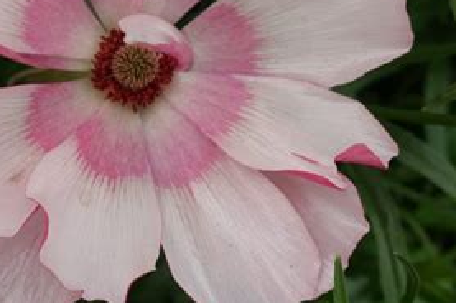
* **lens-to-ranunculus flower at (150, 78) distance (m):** 0.244
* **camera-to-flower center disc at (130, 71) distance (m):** 0.243
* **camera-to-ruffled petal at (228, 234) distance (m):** 0.228
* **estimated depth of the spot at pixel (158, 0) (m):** 0.245
